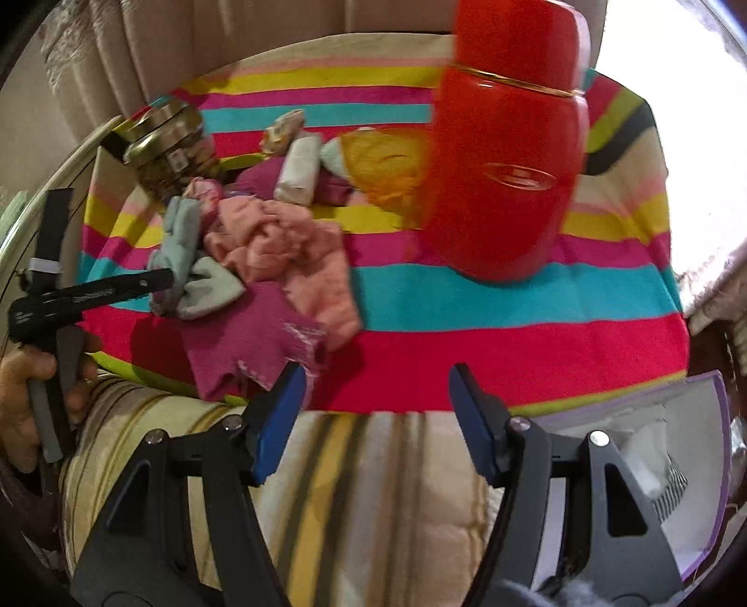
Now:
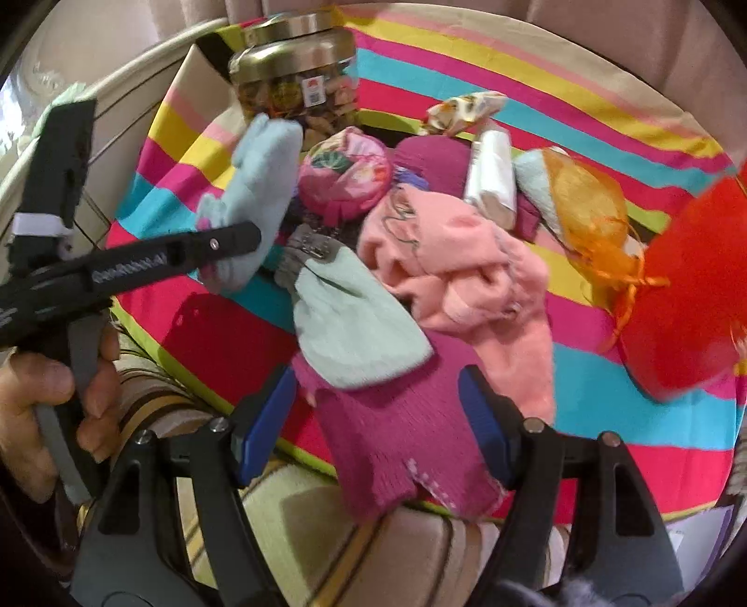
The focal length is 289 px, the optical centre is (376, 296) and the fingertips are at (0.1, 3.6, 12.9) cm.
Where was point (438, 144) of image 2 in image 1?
[266, 165]
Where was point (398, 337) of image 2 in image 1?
[224, 288]
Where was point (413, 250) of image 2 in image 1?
[225, 234]
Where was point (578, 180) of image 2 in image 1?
[368, 144]
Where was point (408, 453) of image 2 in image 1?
[236, 356]
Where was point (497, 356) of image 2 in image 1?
[298, 284]
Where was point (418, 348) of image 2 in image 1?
[234, 290]
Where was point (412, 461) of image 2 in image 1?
[241, 362]
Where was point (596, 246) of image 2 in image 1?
[380, 184]
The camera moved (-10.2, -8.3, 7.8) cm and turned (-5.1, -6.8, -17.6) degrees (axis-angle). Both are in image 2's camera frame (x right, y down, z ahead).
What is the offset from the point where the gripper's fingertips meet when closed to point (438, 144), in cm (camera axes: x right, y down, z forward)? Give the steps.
Match in image 1: (266, 165)
Lens distortion: too large to triangulate
Depth by eye ≈ 24.3 cm
Right of the camera ≈ 5.9 cm
Down from the camera ≈ -14.4 cm
Offset = (right, down, depth) - fingertips = (5.9, -14.4, 24.3) - (0.1, 3.6, 12.9) = (5.8, -18.0, 11.4) cm
Between the fingers? no
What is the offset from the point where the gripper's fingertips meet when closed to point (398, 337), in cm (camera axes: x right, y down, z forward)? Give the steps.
Match in image 1: (224, 288)
Lens distortion: too large to triangulate
Depth by eye ≈ 14.9 cm
Right of the camera = (x - centre x) · depth / focal length = (398 - 376) · 14.9 / 289 = 1.1 cm
Down from the camera = (y - centre y) · depth / focal length = (337 - 296) · 14.9 / 289 = 2.1 cm
Offset = (right, down, depth) - fingertips = (1.1, 2.1, 14.9) - (0.1, 3.6, 12.9) = (1.0, -1.5, 2.0) cm
Between the fingers? no
